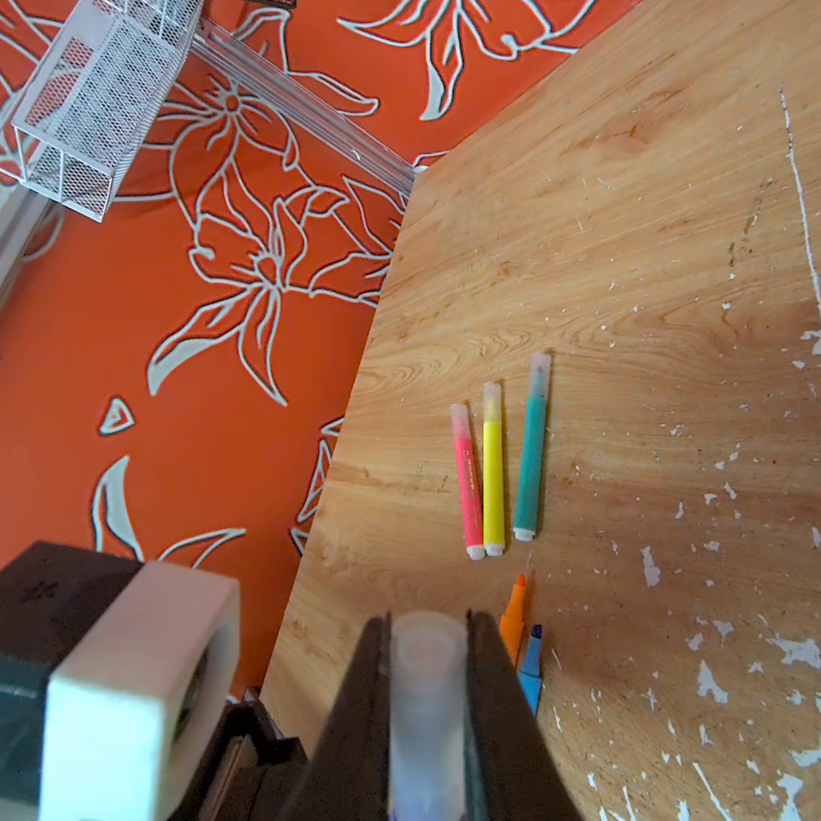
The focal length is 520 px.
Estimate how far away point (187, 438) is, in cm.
64.7
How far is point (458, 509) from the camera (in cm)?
43.8
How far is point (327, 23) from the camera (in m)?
0.661
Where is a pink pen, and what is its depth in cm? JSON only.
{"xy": [470, 490], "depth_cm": 41.8}
